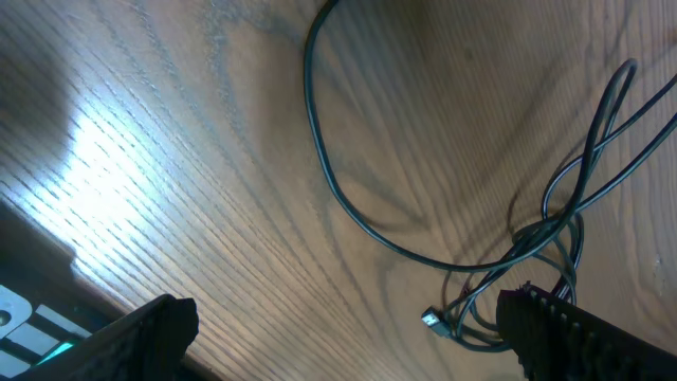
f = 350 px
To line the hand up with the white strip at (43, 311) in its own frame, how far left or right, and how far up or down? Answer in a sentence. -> Move the gripper 16.0 centimeters to the left and 6.7 centimeters down.
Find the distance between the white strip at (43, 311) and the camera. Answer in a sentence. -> The estimated depth of the white strip at (43, 311) from the camera is 18.3 centimeters.
